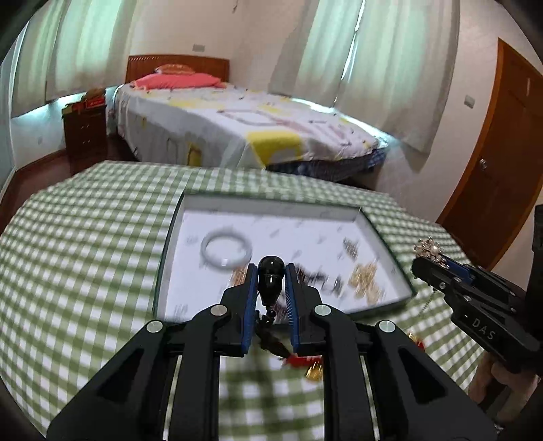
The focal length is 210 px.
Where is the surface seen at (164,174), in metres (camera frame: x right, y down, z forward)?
(-0.224, -0.093, 0.392)

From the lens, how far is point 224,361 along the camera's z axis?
16.4 cm

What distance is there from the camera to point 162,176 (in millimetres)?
385

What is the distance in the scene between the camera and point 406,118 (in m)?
1.234

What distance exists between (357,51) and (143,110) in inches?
65.93

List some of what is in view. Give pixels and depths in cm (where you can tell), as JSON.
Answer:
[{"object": "checked tablecloth", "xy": [85, 271]}, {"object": "black teardrop pendant", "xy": [270, 279], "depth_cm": 11.7}]

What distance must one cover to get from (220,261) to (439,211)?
6.021 feet

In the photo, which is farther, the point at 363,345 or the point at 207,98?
the point at 207,98

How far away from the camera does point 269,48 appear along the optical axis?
1811mm

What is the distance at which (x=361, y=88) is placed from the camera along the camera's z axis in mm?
1350

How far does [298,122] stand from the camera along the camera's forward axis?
87.8 cm

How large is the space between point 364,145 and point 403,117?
558 millimetres

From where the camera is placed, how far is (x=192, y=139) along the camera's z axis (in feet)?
2.035

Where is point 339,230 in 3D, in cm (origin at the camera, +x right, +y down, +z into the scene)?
(12.5, 2.1, 37.2)

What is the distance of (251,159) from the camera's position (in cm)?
50.9

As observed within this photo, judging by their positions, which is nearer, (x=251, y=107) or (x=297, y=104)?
(x=251, y=107)

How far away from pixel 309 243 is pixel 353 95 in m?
1.661

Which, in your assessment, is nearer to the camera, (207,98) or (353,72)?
(207,98)
